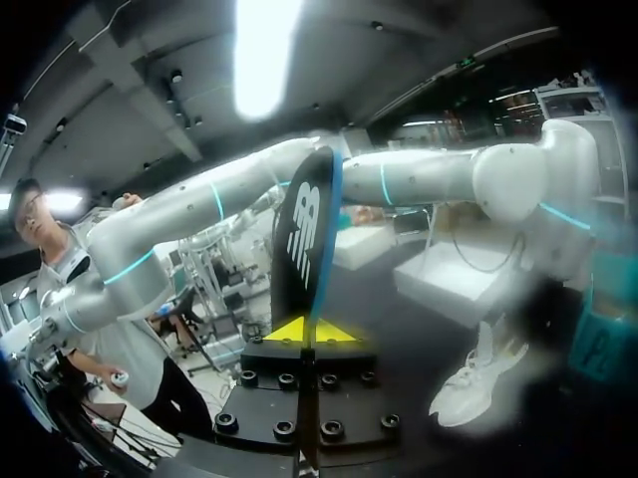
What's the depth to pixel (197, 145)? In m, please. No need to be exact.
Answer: 3.93 m
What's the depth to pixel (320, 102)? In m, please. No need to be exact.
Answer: 3.98 m
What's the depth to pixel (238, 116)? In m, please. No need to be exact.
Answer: 3.61 m
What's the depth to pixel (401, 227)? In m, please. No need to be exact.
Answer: 1.76 m
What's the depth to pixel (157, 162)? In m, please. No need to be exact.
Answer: 3.86 m
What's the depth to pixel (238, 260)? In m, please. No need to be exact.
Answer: 4.20 m
